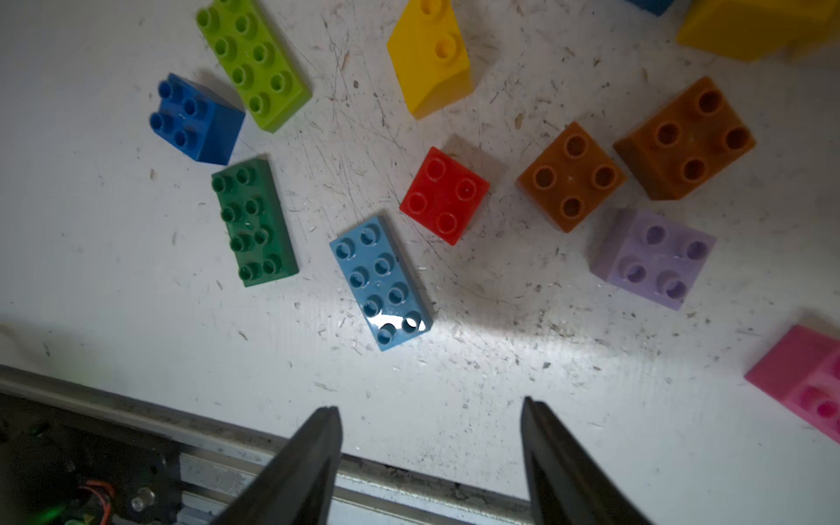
Please estimate the real-world length of the light blue oblong brick, taking its longest visible dimension. Roughly is fine.
=> 6 cm
How far from the light blue oblong brick at [379, 282] is the table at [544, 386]? Roughly is fine.
=> 10 cm
If I'm looking through this camera, how far away is the table? Roughly is fine.
=> 16 cm
So how far away from us is the light blue oblong brick in this picture? Roughly is fine.
=> 16 cm
Measure the width of the light blue oblong brick from the image. Roughly is fine.
=> 3 cm
